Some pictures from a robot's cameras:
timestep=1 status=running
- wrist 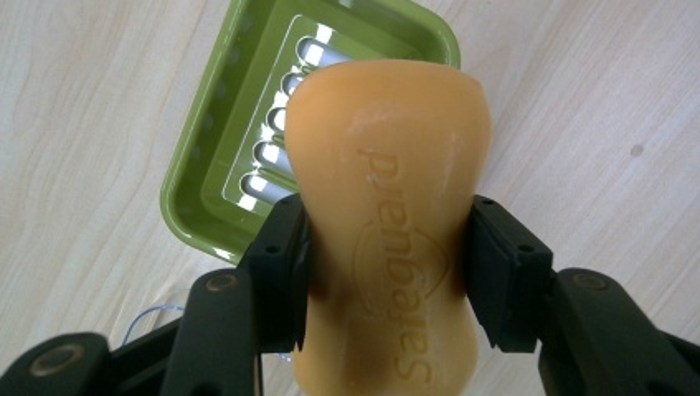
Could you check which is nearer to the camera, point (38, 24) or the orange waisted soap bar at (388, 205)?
the orange waisted soap bar at (388, 205)
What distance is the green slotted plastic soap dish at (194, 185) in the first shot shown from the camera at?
about 157 mm
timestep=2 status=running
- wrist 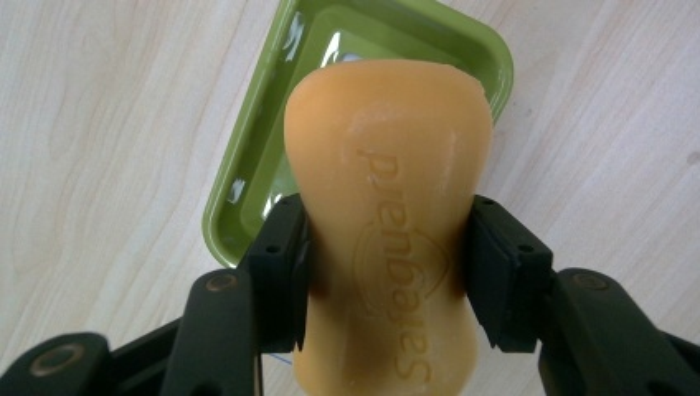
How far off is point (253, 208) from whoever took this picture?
about 162 mm
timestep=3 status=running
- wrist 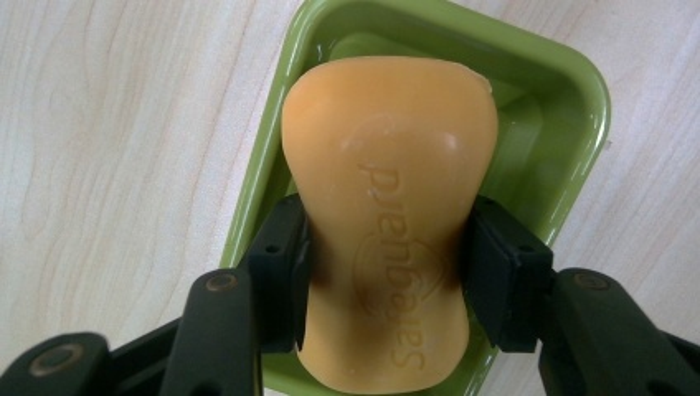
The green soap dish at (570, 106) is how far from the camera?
about 100 mm
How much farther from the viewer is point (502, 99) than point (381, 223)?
about 46 mm
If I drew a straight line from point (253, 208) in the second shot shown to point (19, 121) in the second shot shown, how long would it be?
about 125 mm
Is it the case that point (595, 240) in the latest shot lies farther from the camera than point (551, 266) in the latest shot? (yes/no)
yes
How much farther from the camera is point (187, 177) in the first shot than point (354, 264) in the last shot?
68 mm
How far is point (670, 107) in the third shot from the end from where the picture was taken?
about 177 mm
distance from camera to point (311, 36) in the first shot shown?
about 163 mm
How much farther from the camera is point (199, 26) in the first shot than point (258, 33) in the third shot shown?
40 mm
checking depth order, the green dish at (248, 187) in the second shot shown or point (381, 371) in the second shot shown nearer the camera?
point (381, 371) in the second shot shown
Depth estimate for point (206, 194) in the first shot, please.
about 164 mm
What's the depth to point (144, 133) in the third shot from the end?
about 178 mm
